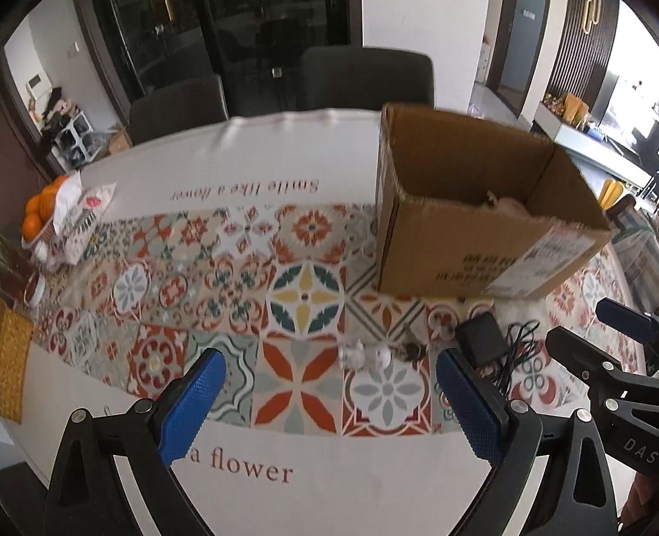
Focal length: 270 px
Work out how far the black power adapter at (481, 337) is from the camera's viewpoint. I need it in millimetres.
230 mm
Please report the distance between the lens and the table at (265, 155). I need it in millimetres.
445 mm
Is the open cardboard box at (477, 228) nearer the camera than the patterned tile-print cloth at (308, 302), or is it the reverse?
the open cardboard box
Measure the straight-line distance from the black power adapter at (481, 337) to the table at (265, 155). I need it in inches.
17.3 in
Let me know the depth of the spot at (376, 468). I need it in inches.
7.9 in
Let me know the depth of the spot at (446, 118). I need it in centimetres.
23.3 cm
